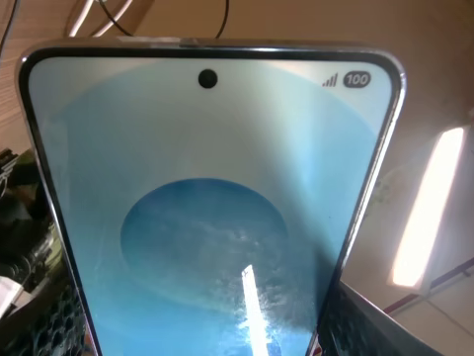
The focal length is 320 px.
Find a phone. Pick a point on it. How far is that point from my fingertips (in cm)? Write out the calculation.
Where the fingertips would meet: pixel (199, 292), depth ≈ 9.5 cm
Phone: pixel (209, 141), depth ≈ 6.3 cm
Ahead = object depth − fingertip depth = 6.3 − 9.5 = -3.2 cm
Right of the fingertips ≈ 0.2 cm
Down from the fingertips ≈ -4.1 cm
Straight-line distance = √(ahead² + right² + down²) = √((-3.2)² + 0.2² + (-4.1)²) = 5.2 cm
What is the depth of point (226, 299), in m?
0.084
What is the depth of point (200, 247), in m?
0.076
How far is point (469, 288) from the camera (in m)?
2.364
